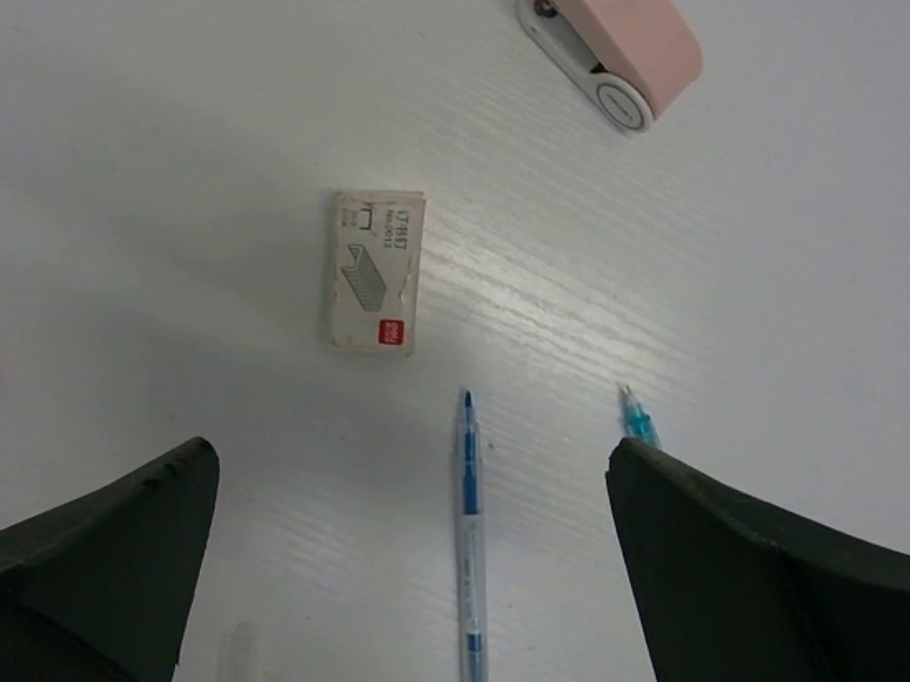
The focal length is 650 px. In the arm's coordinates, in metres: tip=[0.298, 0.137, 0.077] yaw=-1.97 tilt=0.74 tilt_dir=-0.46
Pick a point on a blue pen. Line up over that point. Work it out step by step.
Blue pen: pixel (471, 524)
Going straight down, the gripper lands at: (399, 388)
Error right in the picture: about 0.026 m
Error up in the picture: about -0.051 m
Picture right, in the arm's axes = (cos(yaw), sin(yaw)) = (cos(-1.97), sin(-1.97)) = (-0.389, -0.921)
Picture up, in the arm's axes = (-sin(yaw), cos(yaw)) = (0.921, -0.389)
Move = error right * picture right + error up * picture up = 0.026 * (-0.389, -0.921) + (-0.051) * (0.921, -0.389) = (-0.057, -0.004) m
New position = tip + move = (0.298, 0.137) + (-0.057, -0.004) = (0.241, 0.133) m
Length of the move = sqrt((-0.057)^2 + (-0.004)^2) = 0.057 m
Lined up before moving (within 0.02 m)? 0.057 >= 0.02, so no
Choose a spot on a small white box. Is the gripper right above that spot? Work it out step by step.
Small white box: pixel (375, 222)
Going straight down, the gripper lands at: (399, 388)
Error right in the picture: about -0.007 m
Error up in the picture: about 0.059 m
Picture right, in the arm's axes = (cos(yaw), sin(yaw)) = (cos(-1.97), sin(-1.97)) = (-0.389, -0.921)
Picture up, in the arm's axes = (-sin(yaw), cos(yaw)) = (0.921, -0.389)
Move = error right * picture right + error up * picture up = -0.007 * (-0.389, -0.921) + 0.059 * (0.921, -0.389) = (0.057, -0.017) m
New position = tip + move = (0.298, 0.137) + (0.057, -0.017) = (0.355, 0.120) m
Length of the move = sqrt(0.057^2 + (-0.017)^2) = 0.059 m
Lined up (within 0.02 m)? 0.059 >= 0.02, so no
